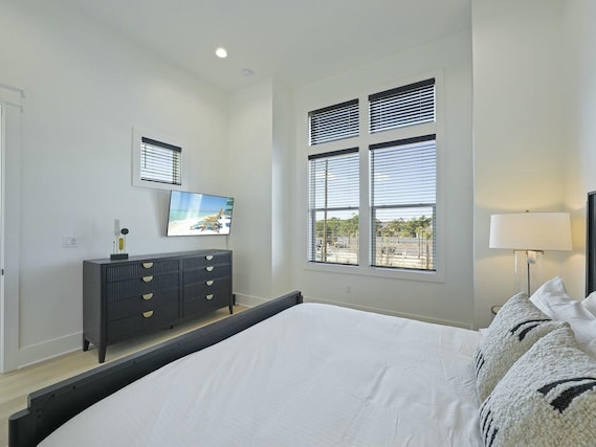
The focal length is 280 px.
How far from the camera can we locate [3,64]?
246cm

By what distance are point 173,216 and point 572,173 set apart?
3.99 metres

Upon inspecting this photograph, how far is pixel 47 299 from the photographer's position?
269 centimetres

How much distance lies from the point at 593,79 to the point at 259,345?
262 centimetres

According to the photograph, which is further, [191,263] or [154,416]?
[191,263]

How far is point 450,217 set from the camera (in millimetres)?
3209

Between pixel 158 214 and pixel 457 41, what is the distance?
4.10 metres

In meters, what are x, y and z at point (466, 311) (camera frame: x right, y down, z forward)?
(1.88, 0.98, 3.09)

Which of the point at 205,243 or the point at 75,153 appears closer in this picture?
the point at 75,153

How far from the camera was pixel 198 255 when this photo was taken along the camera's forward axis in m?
3.52

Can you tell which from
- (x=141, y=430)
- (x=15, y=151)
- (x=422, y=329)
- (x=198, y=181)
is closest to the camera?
(x=141, y=430)

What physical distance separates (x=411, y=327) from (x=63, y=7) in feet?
13.8

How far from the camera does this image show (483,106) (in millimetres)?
2541

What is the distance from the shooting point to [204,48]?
11.5 ft

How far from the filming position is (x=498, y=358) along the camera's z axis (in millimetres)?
993

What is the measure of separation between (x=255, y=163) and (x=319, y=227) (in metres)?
1.38

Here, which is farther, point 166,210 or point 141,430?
point 166,210

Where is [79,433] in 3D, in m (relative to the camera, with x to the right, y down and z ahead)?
(-0.64, 0.61, 0.84)

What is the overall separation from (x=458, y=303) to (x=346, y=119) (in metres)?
2.78

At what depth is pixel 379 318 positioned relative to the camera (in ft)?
6.18

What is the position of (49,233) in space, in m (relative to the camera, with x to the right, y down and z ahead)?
(-2.32, 0.10, 2.70)

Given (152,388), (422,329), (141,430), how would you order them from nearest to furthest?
1. (141,430)
2. (152,388)
3. (422,329)

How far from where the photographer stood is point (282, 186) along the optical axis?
14.0 ft
